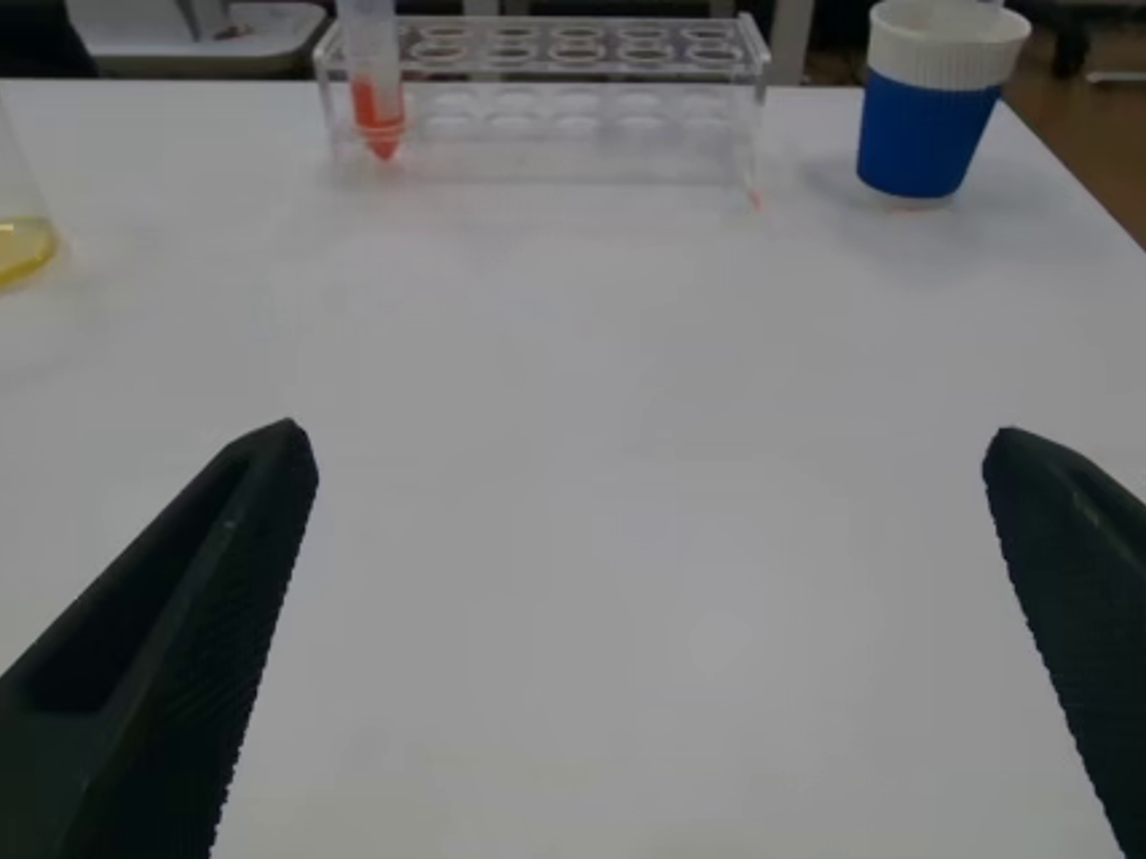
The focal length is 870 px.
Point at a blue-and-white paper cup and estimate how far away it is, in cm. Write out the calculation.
Position in the image: (946, 41)
Edge pixels: (866, 93), (992, 104)
Size in pixels = √((992 - 866)² + (104 - 93)²) = 126 px
Real size ≈ 6.2 cm
Distance from the camera = focal length · real size / size in pixels = 870 · 6.2 / 126 = 42.8 cm
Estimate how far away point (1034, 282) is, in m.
0.433
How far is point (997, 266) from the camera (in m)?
0.444
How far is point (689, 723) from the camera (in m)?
0.256
